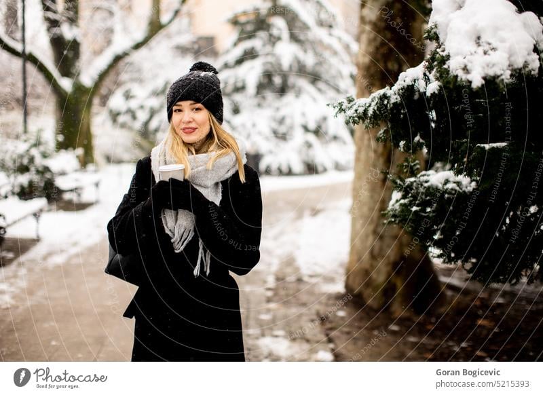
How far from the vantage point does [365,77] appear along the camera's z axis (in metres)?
3.11

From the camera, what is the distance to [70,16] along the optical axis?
14.3 feet

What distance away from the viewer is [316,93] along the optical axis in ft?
25.7

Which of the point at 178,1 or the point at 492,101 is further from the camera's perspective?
the point at 178,1

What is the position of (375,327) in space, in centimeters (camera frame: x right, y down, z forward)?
(67, 83, 304)

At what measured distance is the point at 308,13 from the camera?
288 inches

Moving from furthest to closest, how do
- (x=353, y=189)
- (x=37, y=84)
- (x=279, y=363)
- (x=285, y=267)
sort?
(x=37, y=84), (x=285, y=267), (x=353, y=189), (x=279, y=363)

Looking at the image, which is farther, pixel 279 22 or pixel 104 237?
pixel 279 22

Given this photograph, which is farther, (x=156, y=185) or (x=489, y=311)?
(x=489, y=311)

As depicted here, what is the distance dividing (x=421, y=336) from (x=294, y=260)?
1811 mm

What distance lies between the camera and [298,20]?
7.77 metres

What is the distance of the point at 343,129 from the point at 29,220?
5708 mm

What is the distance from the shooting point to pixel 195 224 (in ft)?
5.35

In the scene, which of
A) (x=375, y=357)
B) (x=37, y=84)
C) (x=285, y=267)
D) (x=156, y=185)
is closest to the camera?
(x=156, y=185)

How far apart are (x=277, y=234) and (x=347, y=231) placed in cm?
84

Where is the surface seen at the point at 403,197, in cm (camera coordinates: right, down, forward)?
(59, 0, 213)

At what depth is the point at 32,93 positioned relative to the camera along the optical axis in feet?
19.8

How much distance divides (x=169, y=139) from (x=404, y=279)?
6.92 ft

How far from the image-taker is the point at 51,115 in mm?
6953

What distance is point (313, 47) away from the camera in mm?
8125

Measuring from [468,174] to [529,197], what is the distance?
1.06 ft

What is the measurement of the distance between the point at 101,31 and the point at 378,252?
4.37 meters

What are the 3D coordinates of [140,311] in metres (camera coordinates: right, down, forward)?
(-0.47, 0.41, 1.70)
